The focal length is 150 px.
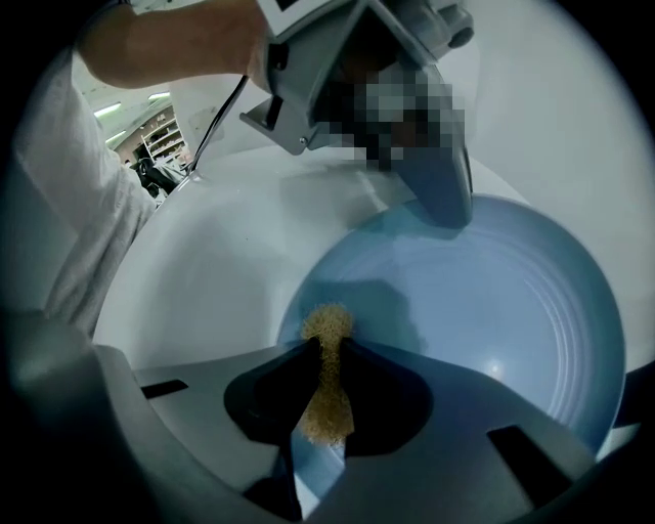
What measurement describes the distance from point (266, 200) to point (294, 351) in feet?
0.47

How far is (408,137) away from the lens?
0.05m

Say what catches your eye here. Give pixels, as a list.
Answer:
- light blue plate [503,307]

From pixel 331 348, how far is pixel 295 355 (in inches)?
1.33

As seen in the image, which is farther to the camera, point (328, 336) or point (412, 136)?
point (328, 336)

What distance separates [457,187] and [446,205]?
0.02 meters

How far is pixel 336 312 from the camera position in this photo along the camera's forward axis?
4.47 inches

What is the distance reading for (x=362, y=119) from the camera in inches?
2.26

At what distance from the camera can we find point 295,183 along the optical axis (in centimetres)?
14.5

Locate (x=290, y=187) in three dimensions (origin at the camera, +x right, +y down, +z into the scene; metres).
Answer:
(-0.041, -0.075, 0.146)

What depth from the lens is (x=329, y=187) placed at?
14.0cm

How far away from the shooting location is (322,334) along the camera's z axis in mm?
107

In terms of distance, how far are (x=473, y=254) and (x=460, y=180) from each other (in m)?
0.07

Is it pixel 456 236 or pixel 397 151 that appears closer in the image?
pixel 397 151

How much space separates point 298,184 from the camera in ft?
0.47

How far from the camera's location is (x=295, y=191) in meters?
0.14

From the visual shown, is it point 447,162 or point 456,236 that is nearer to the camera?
point 447,162

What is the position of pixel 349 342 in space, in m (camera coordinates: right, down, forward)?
(0.013, 0.055, 0.098)
